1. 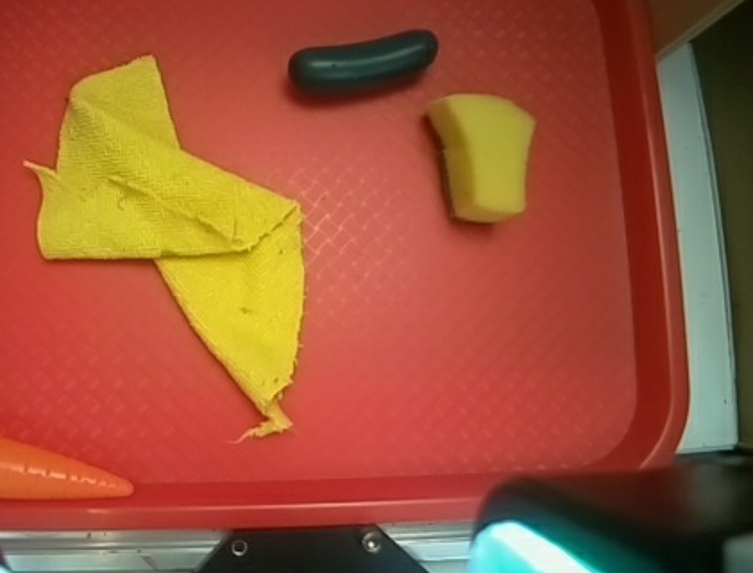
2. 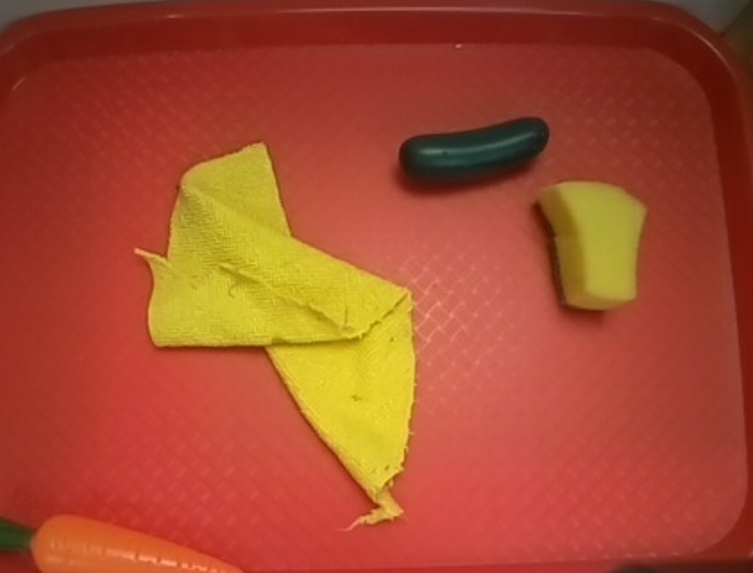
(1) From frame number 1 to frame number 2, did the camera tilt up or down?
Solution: up
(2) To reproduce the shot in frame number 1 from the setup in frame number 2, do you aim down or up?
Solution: down
